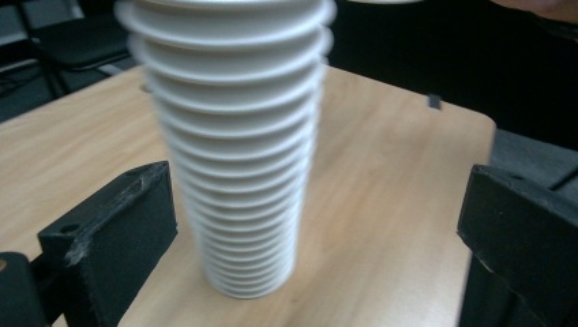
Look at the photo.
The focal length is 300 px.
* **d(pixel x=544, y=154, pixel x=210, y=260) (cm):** 164
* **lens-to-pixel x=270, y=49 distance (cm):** 12
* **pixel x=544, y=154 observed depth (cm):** 133
